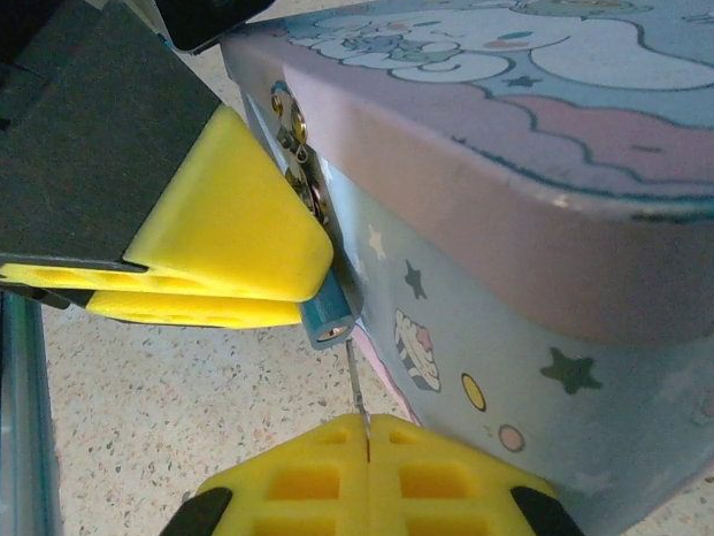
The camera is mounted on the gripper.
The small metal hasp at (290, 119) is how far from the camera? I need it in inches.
4.0 inches
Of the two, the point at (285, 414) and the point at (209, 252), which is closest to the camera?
the point at (209, 252)
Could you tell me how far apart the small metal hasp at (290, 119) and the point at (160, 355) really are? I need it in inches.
7.7 inches
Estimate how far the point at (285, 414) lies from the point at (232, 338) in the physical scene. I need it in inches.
2.3 inches
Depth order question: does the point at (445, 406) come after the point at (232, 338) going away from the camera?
no
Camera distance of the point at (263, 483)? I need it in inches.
2.6 inches
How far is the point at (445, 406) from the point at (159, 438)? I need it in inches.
7.3 inches
